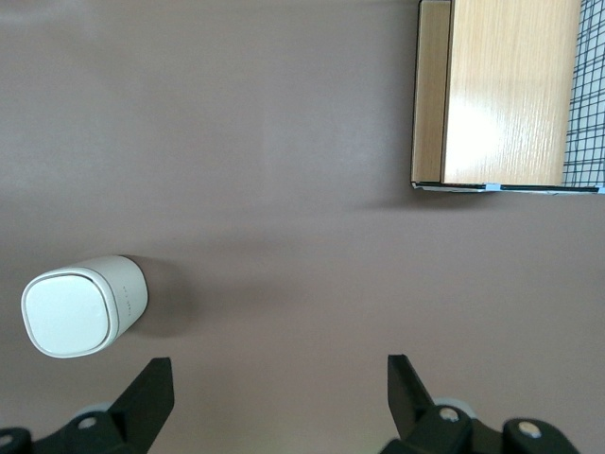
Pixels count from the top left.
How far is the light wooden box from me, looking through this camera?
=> The depth is 458mm.
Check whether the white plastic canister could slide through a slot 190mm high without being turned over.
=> yes
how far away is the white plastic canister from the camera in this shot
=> I'd say 511mm.
